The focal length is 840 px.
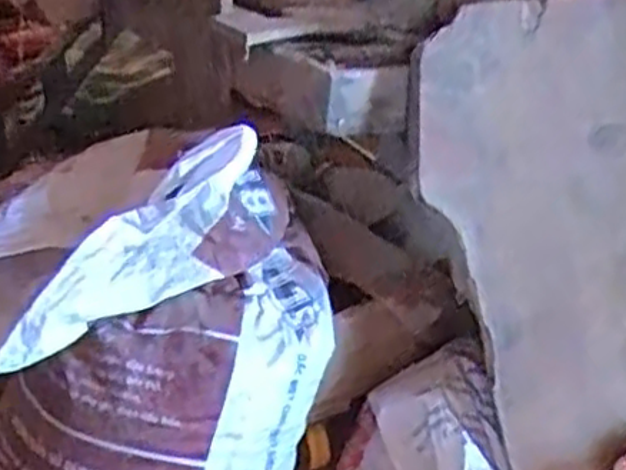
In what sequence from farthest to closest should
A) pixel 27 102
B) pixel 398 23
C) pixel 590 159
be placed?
pixel 27 102 > pixel 398 23 > pixel 590 159

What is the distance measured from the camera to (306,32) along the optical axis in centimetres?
88.6

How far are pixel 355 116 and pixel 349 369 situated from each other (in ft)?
1.088

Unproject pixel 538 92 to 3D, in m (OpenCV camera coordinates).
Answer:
(0.233, -0.148, 0.858)

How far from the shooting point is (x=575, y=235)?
0.891 metres

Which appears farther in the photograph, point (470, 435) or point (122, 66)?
point (122, 66)

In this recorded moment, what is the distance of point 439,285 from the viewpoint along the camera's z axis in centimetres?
103.7

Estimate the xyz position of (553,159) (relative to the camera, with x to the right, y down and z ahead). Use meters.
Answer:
(0.255, -0.080, 0.876)

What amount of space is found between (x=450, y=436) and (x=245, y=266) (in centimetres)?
29.9

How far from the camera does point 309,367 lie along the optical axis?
2.876ft

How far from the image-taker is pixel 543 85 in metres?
0.856

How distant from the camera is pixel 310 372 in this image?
88.1cm

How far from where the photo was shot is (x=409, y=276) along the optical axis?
103.6 cm

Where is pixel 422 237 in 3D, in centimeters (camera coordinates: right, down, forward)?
(13.7, 0.4, 104.0)

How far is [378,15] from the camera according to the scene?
3.161 ft

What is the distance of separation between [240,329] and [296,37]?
1.017 feet

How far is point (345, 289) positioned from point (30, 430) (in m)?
0.382

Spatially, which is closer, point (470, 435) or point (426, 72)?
point (426, 72)

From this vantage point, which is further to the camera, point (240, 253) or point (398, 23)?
point (398, 23)

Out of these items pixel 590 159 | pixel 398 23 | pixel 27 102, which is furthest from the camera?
pixel 27 102

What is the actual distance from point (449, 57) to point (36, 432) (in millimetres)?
569

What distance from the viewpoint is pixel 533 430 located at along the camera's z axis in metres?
0.917

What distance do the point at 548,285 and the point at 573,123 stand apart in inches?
6.85
